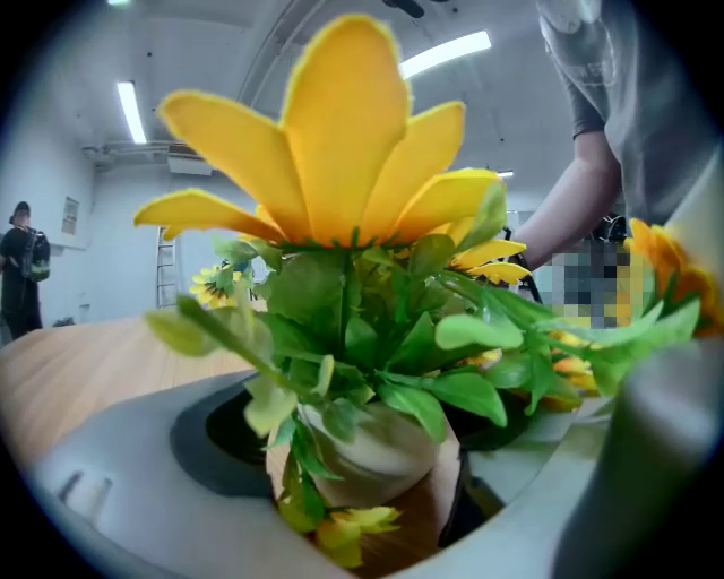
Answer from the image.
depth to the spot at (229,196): 293 centimeters
